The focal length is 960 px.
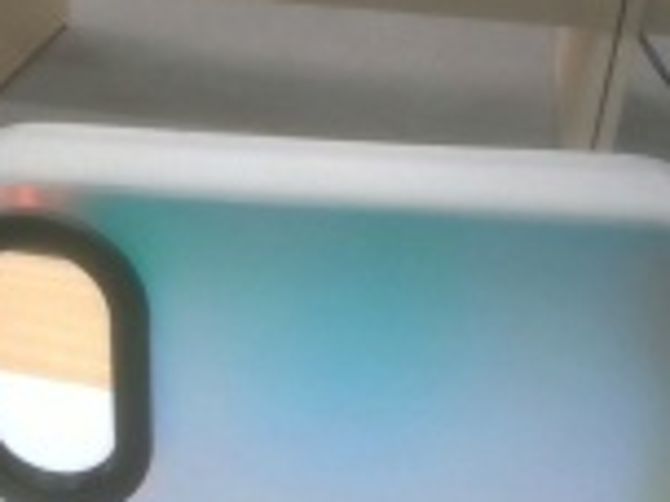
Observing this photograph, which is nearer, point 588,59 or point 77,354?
point 77,354

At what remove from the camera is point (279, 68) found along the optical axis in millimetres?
2126

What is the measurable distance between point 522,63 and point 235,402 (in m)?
2.222

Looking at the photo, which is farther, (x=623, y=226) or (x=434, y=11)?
(x=434, y=11)

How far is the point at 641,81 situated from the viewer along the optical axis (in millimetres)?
2013

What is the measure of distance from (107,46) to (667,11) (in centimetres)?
122.7

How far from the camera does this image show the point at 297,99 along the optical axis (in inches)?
79.22

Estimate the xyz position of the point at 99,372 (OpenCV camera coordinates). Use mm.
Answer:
(-97, 49, 390)

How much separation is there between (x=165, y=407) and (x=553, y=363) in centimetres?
3.2

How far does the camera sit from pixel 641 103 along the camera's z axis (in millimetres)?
1970

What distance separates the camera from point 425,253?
77 millimetres

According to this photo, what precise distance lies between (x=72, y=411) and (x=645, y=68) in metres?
1.885

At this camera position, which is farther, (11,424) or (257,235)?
(11,424)

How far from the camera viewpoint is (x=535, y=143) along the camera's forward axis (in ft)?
6.315

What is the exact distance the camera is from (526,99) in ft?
6.828

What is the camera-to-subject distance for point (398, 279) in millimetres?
78

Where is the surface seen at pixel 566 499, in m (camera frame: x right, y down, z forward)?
(0.020, 0.021, 0.089)

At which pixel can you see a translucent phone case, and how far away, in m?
(376, 433), 0.085 m
